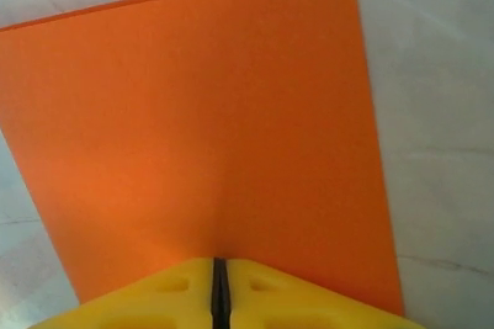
[INFO] the paper seen at (198, 122) vertical alignment error from the gripper axis, hand camera (centimeters; use signs: + is up): 3.4
[INFO] the paper seen at (198, 122) left-right offset from the jaws (centimeters; use signs: + is right): -0.4
